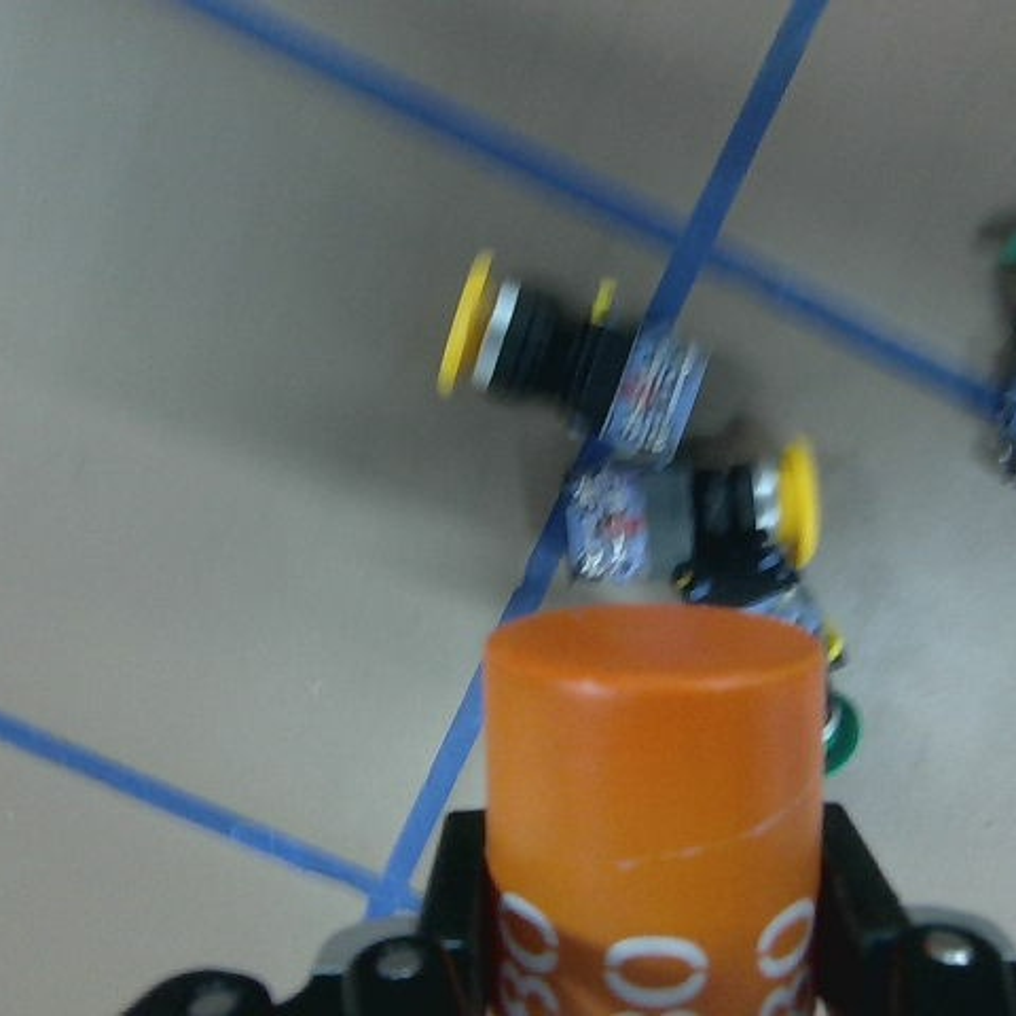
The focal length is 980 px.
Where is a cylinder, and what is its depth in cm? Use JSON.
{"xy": [655, 731], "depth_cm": 11.8}
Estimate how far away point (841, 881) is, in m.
0.131
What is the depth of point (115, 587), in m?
0.349
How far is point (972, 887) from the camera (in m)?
0.374
